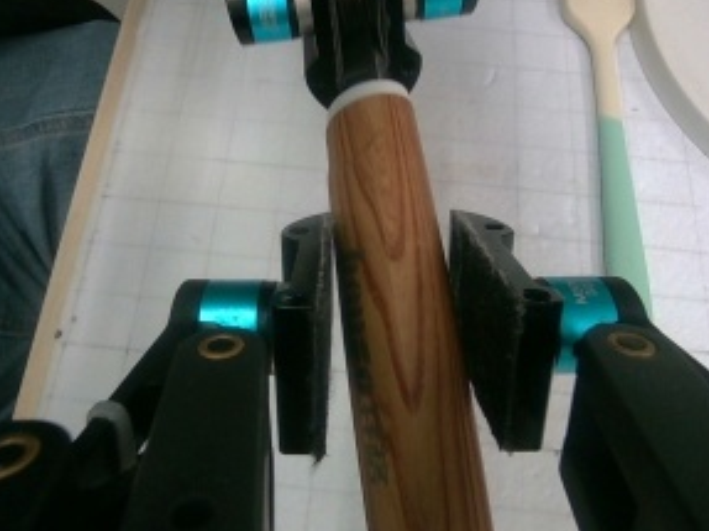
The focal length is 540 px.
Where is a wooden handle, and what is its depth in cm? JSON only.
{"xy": [411, 393], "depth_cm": 7.7}
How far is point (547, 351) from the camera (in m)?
0.07
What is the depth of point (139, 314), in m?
0.20
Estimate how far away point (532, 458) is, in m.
0.18
